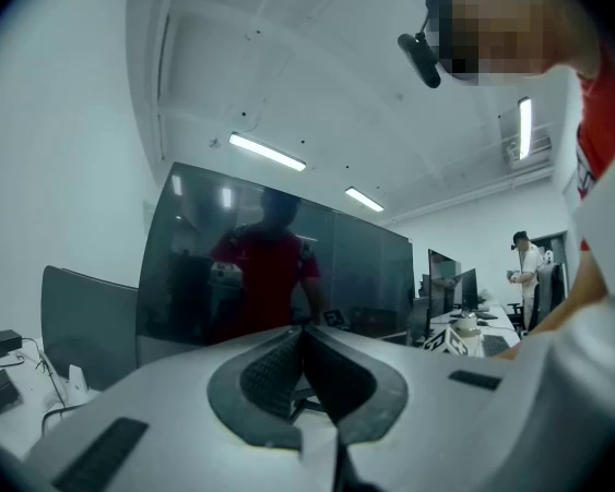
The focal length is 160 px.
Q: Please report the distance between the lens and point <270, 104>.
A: 192.9 cm
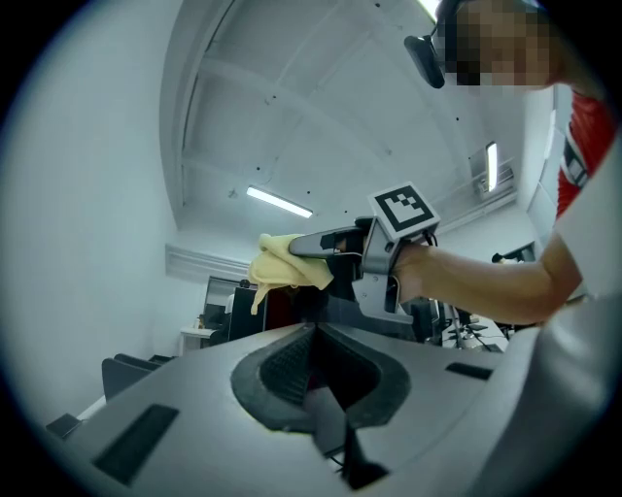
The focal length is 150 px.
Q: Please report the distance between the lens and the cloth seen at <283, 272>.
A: 20.6 cm
